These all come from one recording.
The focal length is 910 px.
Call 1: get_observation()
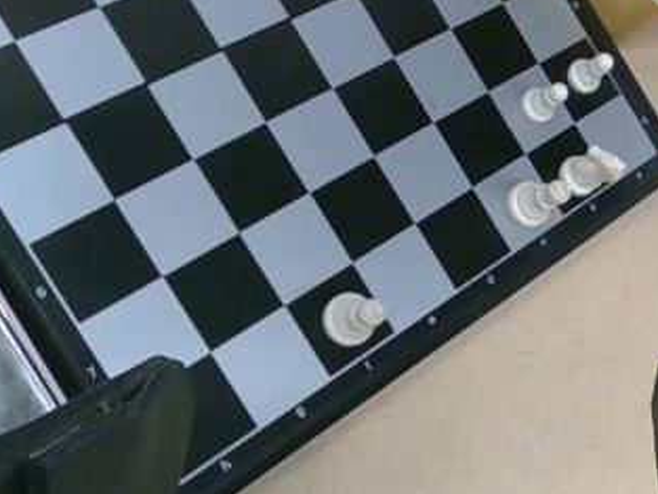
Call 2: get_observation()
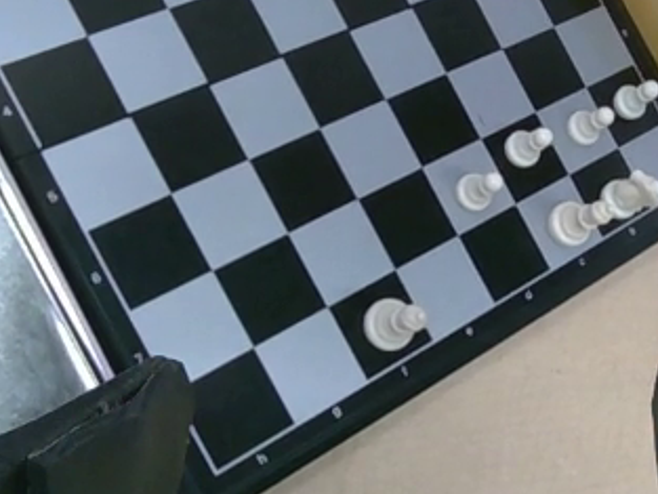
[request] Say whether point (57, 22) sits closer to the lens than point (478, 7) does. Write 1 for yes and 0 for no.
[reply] 1
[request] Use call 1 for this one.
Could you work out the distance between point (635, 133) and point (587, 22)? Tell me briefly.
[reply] Approximately 5.7 cm.
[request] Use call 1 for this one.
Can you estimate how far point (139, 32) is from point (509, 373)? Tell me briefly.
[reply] It's about 20.1 cm.
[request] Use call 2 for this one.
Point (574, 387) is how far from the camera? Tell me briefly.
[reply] About 38.9 cm.
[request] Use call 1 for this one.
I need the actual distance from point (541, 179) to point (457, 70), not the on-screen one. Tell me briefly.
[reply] Roughly 6.0 cm in a straight line.
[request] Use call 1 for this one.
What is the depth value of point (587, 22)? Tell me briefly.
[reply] It's 40.8 cm away.
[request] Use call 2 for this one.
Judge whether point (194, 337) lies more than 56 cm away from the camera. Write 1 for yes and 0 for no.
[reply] 0
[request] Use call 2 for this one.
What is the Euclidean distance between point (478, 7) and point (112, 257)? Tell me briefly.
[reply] They're about 18.8 cm apart.
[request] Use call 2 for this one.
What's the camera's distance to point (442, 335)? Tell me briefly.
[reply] Maybe 35.7 cm.
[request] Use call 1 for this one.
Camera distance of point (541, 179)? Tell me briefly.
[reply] About 38.4 cm from the camera.
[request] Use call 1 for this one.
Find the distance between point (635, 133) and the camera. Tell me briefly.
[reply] It's 40.5 cm away.
